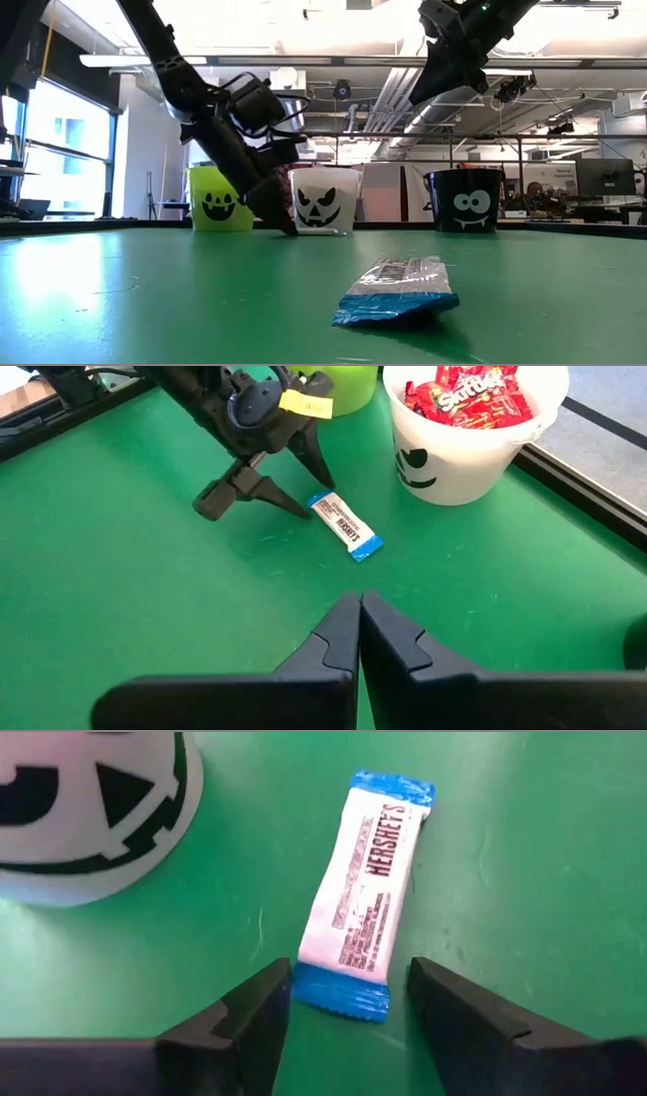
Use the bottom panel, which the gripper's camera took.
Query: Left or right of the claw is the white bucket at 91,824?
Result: I'd say left.
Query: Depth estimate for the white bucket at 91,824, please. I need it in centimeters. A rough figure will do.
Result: Its depth is about 10 cm.
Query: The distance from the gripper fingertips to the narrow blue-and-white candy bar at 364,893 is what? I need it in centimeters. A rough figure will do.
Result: The gap is 3 cm.
